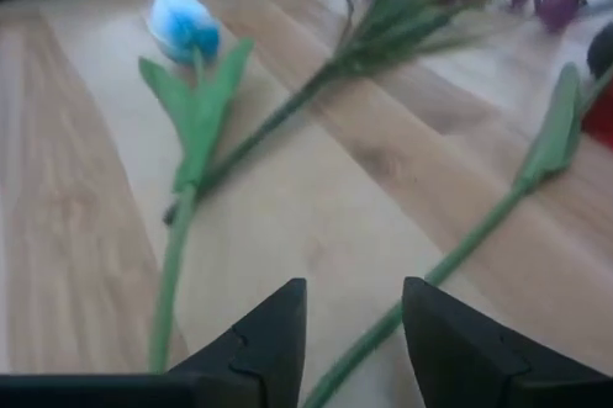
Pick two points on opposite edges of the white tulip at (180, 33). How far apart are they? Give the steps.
Actual size ≈ 3.6 cm
Endpoints: (151, 33), (218, 33)
Apparent size = 218 − 151 = 67 px
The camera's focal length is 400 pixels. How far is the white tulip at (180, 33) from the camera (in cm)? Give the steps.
Distance = focal length × actual size ÷ apparent size = 400 × 3.6 ÷ 67 = 21.5 cm
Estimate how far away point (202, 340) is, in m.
0.118
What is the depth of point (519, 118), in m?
0.190
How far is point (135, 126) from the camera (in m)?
0.190
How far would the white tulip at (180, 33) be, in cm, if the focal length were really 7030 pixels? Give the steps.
Distance = focal length × actual size ÷ apparent size = 7030 × 3.6 ÷ 67 = 377.7 cm
